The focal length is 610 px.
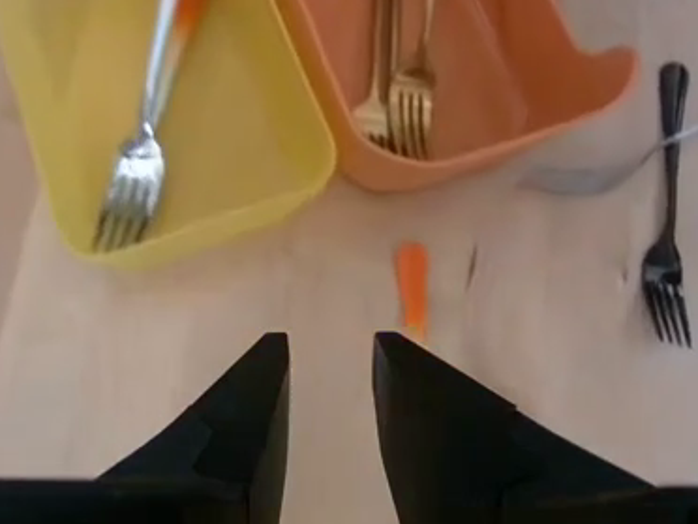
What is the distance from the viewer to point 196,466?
59 mm

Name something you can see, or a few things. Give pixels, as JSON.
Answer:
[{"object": "yellow plastic tray", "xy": [44, 94]}]

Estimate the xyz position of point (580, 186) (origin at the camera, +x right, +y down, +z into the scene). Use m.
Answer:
(0.132, -0.044, 0.369)

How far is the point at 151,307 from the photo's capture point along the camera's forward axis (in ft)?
1.002

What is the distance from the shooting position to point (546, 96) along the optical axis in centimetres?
35.1

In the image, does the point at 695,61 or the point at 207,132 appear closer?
the point at 207,132

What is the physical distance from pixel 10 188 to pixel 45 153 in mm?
51

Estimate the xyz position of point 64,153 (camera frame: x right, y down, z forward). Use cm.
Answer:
(-15.4, -5.9, 31.2)

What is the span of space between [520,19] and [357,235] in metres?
0.154

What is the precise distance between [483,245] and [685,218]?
125 millimetres

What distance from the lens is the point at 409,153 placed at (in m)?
0.336

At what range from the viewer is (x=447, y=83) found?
364mm

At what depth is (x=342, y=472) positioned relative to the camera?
0.309m

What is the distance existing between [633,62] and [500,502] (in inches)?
11.44

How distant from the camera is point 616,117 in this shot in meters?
0.384

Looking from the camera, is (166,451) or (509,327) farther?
(509,327)

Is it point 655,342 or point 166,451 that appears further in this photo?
point 655,342

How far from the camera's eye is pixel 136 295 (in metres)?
0.305
